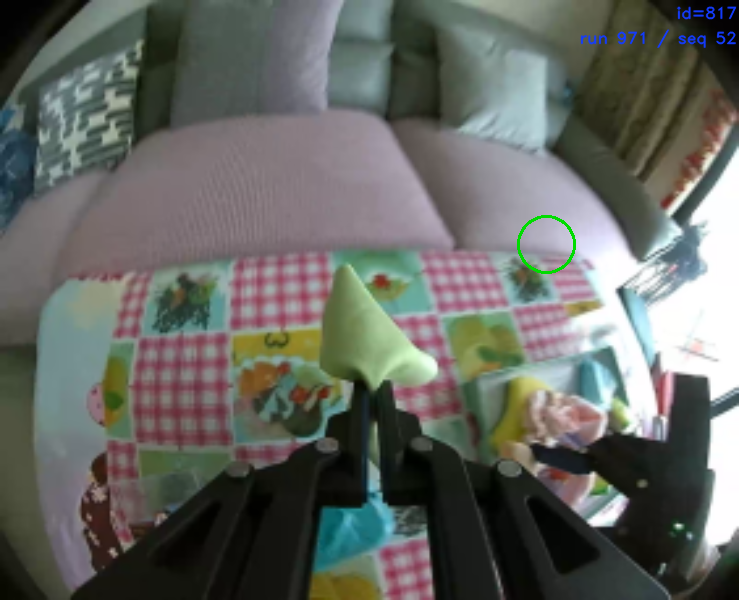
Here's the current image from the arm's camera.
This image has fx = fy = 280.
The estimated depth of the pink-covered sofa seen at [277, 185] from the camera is 438 millimetres.
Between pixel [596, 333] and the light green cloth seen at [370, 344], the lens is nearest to the light green cloth seen at [370, 344].
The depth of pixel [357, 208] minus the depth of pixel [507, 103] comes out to -149 millimetres.
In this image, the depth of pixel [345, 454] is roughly 79 millimetres.
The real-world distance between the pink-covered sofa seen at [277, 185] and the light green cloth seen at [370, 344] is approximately 430 millimetres.
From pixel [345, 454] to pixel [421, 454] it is 23 millimetres.
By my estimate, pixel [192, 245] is 361 millimetres from the camera.
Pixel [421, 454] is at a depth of 73 millimetres.
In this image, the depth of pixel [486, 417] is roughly 299 millimetres.
